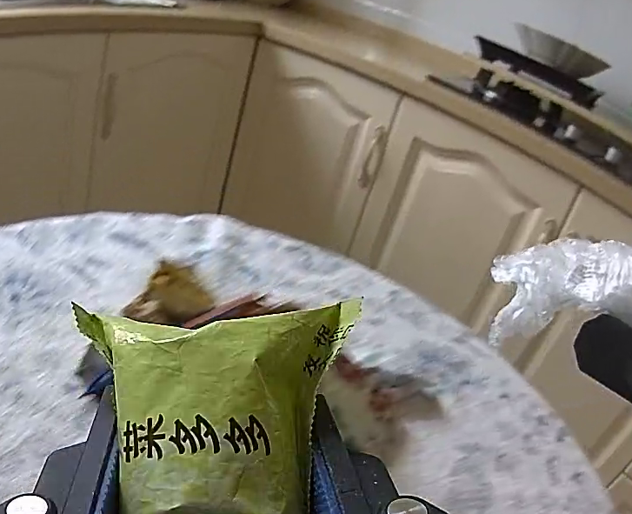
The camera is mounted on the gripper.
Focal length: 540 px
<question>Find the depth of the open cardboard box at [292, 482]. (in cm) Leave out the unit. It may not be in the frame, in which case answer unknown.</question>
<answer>unknown</answer>
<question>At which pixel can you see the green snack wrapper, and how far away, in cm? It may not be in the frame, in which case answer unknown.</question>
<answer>[211, 428], 9.0 centimeters</answer>
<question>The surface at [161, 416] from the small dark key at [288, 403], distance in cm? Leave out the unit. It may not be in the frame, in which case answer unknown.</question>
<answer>unknown</answer>
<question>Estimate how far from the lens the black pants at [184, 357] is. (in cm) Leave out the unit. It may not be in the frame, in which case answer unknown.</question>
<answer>unknown</answer>
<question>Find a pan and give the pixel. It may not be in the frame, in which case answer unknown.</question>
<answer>[550, 63]</answer>
